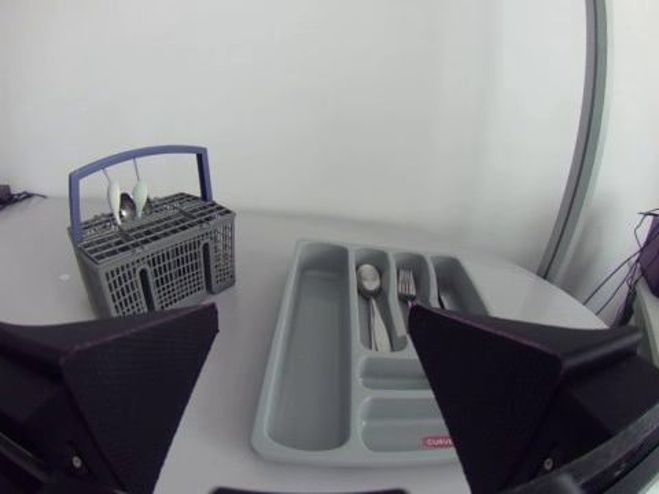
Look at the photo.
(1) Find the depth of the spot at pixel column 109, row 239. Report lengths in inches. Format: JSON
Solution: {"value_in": 12.2}
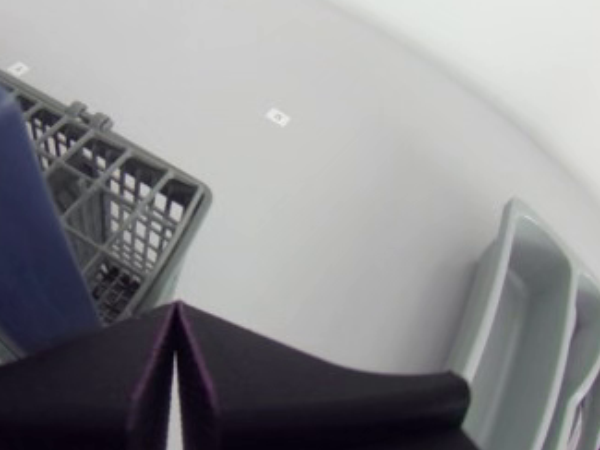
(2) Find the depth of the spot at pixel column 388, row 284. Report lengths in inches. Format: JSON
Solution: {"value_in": 11.8}
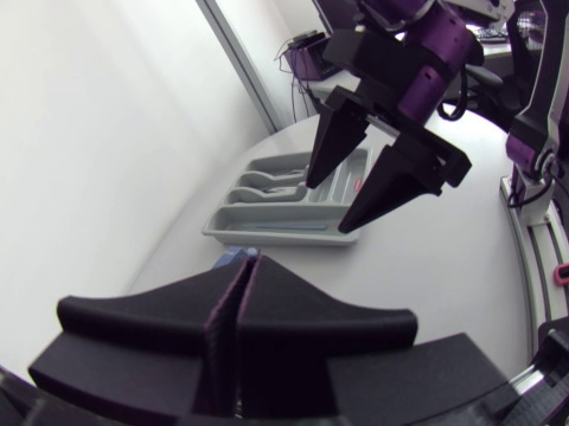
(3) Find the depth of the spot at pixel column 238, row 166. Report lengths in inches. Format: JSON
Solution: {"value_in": 36.3}
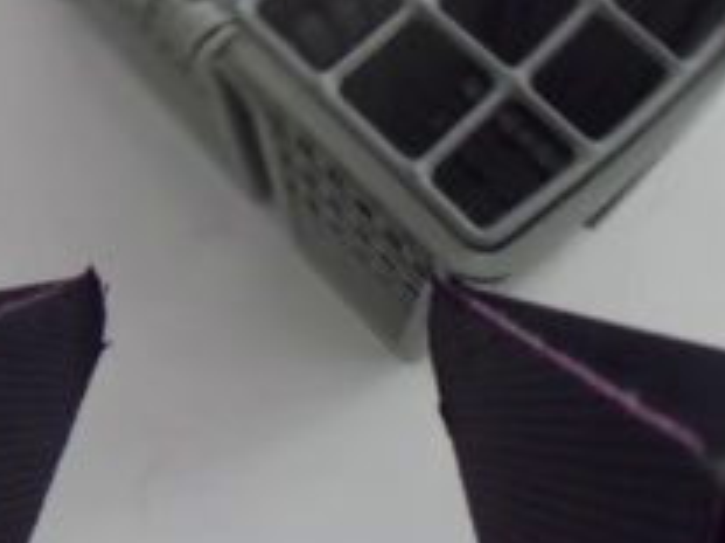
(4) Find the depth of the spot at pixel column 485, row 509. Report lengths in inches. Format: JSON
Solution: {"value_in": 3.7}
